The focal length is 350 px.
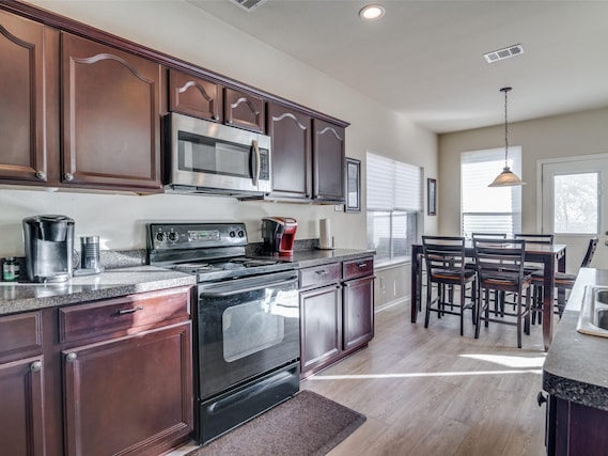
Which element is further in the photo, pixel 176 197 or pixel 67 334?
pixel 176 197

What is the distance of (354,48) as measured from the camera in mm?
3015

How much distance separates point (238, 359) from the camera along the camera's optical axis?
1976 mm

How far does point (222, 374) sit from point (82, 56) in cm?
176

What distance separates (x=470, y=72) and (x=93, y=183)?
353 cm

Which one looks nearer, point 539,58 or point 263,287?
point 263,287

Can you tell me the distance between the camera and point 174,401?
1.73 m

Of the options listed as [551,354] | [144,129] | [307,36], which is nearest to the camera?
[551,354]

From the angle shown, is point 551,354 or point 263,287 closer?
point 551,354

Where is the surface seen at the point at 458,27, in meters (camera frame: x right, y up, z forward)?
(1.20, 1.55, 2.68)

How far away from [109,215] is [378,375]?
218 centimetres

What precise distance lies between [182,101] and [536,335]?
385 centimetres

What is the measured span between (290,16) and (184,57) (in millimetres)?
829

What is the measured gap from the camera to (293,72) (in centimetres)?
323

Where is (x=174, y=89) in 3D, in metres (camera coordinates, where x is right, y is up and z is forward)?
(-0.75, 0.80, 1.99)

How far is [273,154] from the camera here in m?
2.60

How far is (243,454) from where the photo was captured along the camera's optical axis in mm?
1761

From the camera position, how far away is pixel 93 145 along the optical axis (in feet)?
5.55

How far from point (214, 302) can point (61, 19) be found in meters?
1.51

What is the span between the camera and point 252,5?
7.82 ft

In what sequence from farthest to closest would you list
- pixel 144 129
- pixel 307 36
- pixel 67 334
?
pixel 307 36 → pixel 144 129 → pixel 67 334

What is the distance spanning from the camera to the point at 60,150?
1.59 meters

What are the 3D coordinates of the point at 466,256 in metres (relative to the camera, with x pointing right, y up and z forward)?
(1.65, -0.29, 3.54)
